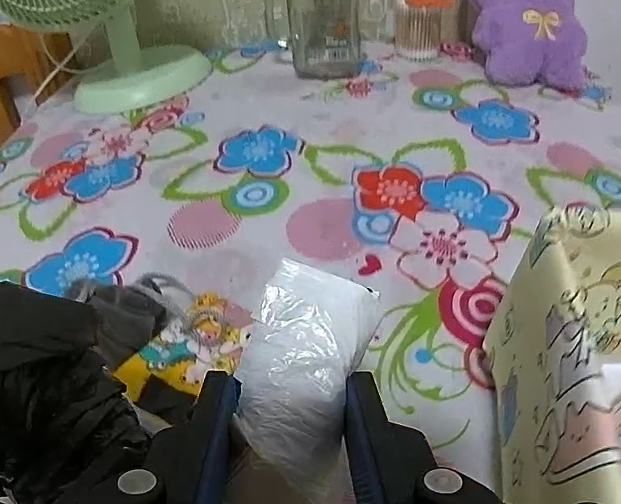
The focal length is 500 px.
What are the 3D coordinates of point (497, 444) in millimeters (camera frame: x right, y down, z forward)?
(86, 87, 203)

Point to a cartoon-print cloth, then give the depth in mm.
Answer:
(195, 339), 229 mm

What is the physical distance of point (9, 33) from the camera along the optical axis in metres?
0.57

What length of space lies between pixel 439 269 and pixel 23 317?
0.23m

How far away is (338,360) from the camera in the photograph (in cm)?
11.6

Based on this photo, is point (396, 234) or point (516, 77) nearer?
point (396, 234)

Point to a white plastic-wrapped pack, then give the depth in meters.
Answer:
(300,347), 0.116 meters

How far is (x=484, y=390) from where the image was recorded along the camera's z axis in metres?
0.23

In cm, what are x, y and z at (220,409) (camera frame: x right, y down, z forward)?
(-1.9, 3.3, 10.0)

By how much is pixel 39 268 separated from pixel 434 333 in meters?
0.27

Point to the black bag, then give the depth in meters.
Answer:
(26, 364), 0.108 meters

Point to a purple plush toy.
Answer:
(526, 1)

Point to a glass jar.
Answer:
(324, 9)

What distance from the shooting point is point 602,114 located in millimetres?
434

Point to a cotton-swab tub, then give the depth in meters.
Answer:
(417, 29), 0.523 meters

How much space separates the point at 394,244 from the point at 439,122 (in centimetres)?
17.4

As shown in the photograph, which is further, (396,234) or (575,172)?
(575,172)

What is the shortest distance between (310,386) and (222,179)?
11.27 inches

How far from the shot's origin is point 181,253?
31.5 cm

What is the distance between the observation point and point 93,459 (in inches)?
4.42

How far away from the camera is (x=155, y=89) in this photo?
1.661 ft

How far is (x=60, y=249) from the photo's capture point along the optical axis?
12.96 inches

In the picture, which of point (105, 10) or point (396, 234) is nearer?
point (396, 234)
